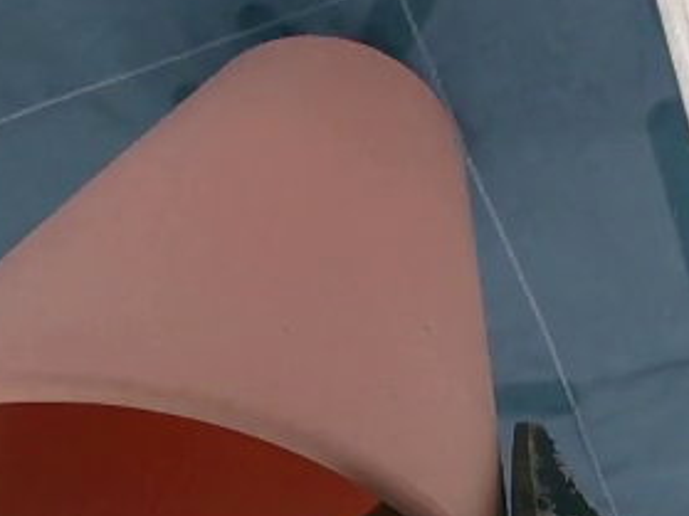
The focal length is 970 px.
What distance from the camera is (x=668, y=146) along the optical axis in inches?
8.83

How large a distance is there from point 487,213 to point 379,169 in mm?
79

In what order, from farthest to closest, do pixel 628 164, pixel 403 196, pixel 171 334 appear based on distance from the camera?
1. pixel 628 164
2. pixel 403 196
3. pixel 171 334

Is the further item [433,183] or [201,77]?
[201,77]

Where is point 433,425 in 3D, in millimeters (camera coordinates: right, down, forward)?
(10, 19, 108)

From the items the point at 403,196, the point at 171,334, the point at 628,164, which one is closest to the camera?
the point at 171,334

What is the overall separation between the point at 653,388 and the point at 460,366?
0.142 m

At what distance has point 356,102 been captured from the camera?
0.189 meters

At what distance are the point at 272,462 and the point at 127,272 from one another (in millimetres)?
69

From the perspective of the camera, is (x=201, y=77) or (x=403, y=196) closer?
(x=403, y=196)

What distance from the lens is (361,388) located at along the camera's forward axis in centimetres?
10.5

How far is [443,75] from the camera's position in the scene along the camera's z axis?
0.225 m

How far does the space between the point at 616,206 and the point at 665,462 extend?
0.259 ft

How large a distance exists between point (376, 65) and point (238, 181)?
0.087 meters

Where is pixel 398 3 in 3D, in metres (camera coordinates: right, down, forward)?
(0.013, -0.057, 0.221)

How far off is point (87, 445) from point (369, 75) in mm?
95

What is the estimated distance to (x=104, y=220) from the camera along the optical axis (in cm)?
12.8

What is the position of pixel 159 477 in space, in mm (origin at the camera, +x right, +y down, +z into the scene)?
(-30, 37, 168)

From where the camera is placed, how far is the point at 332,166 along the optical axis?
155 millimetres

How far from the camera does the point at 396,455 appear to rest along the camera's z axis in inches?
3.88

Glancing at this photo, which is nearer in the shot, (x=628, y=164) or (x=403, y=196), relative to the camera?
(x=403, y=196)

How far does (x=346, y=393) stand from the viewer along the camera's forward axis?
0.102m

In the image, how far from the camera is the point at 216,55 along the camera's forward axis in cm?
23.1
